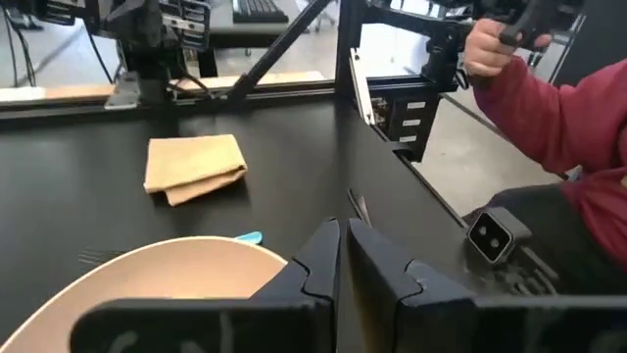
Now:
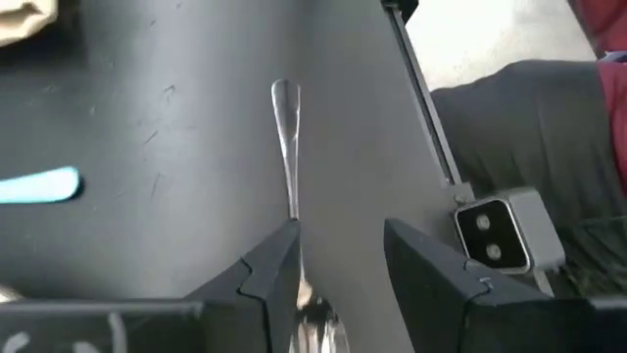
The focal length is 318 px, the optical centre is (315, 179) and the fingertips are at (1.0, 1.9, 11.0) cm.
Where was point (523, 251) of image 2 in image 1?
[508, 235]
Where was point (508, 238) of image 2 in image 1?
[498, 231]
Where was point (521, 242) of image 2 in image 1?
[506, 231]
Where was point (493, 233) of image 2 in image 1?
[490, 233]
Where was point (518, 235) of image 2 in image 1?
[503, 229]
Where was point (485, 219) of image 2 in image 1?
[483, 228]
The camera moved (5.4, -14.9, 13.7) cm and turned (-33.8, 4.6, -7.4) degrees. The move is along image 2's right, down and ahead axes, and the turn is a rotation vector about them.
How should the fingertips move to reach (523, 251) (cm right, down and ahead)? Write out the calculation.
Match in image 1: (508, 235)
Lens distortion: small
With the camera's turn undone = (508, 235) rotated by (33.8, -4.6, 7.4) degrees = (487, 65)
Disparity in y = 65 - 251 = -186 px
Pixels from centre = 65 - 179 = -114 px
Depth = (focal length * move down - pixels from centre * move ahead) / disparity = (318 * (-14.9) - (-114) * 13.7) / (-186) = (-4738.2 - (-1561.8)) / (-186) = -3176.4 / (-186) = 17.1 cm
Right of the camera = (x - centre x) * depth / focal length = (523 - 315) * 17.1 / 318 = 11.2 cm
Down from the camera = (y - centre y) * depth / focal length = (251 - 179) * 17.1 / 318 = 3.9 cm
From the fingertips = (right, down, depth) - fingertips = (11.2, 3.9, 17.1) - (1.0, 1.9, 11.0) = (10.2, 2.0, 6.1) cm
Between the fingers? no
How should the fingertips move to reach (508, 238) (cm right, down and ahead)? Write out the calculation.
Match in image 1: (498, 231)
Lens distortion: small
With the camera's turn undone = (498, 231) rotated by (33.8, -4.6, 7.4) degrees = (479, 60)
Disparity in y = 60 - 238 = -178 px
Pixels from centre = 60 - 179 = -119 px
Depth = (focal length * move down - pixels from centre * move ahead) / disparity = (318 * (-14.9) - (-119) * 13.7) / (-178) = (-4738.2 - (-1630.3)) / (-178) = -3107.9 / (-178) = 17.5 cm
Right of the camera = (x - centre x) * depth / focal length = (508 - 315) * 17.5 / 318 = 10.6 cm
Down from the camera = (y - centre y) * depth / focal length = (238 - 179) * 17.5 / 318 = 3.2 cm
From the fingertips = (right, down, depth) - fingertips = (10.6, 3.2, 17.5) - (1.0, 1.9, 11.0) = (9.6, 1.3, 6.5) cm
Between the fingers? no
